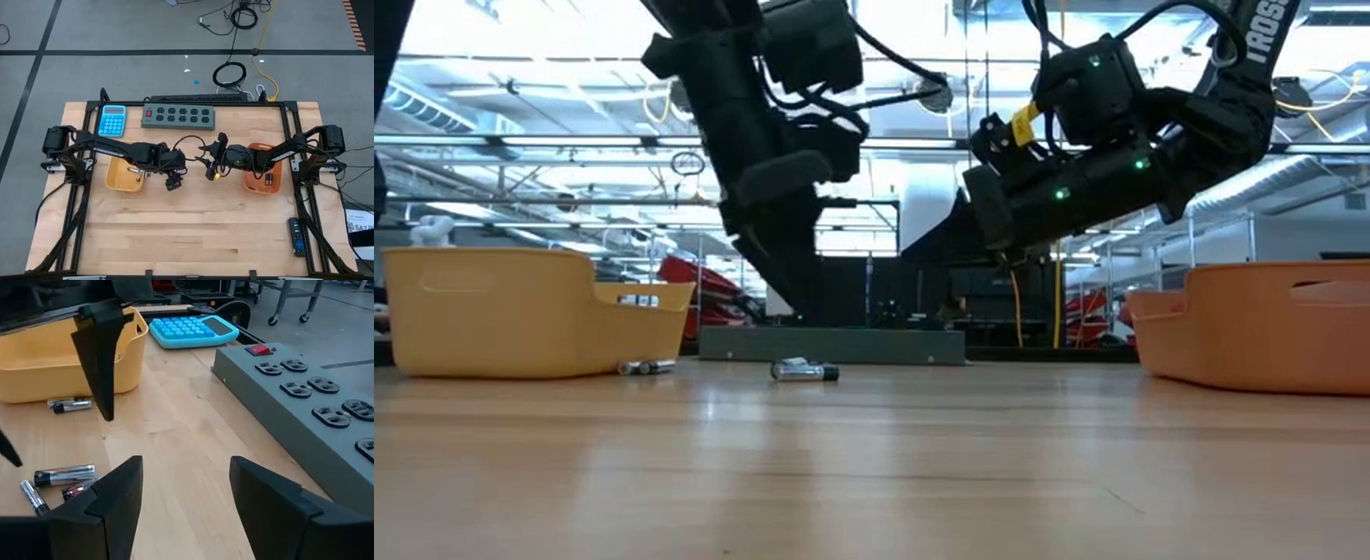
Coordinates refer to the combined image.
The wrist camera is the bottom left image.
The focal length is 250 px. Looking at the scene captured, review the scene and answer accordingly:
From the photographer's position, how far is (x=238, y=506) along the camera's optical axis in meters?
0.098

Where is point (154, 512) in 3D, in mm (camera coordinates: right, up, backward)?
(-26, -73, -196)

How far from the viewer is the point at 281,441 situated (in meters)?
0.272

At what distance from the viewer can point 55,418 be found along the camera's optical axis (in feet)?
0.889

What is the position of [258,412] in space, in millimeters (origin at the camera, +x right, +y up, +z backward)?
(82, 9, -302)

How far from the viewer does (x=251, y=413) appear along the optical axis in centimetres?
31.6

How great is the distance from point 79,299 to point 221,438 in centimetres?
18.5

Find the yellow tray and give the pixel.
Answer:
(54,362)

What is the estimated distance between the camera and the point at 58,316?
0.155m

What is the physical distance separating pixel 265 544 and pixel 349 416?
0.729ft

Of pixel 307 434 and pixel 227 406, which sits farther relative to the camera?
pixel 227 406

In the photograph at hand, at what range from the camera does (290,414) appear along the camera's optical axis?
254 millimetres

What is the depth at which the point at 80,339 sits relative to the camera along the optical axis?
0.180 metres

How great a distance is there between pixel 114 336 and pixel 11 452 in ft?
0.327

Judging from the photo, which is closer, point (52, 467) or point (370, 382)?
point (52, 467)

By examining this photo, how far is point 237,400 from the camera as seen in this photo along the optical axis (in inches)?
13.23

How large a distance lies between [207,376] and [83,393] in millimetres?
179

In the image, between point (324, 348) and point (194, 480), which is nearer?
point (194, 480)
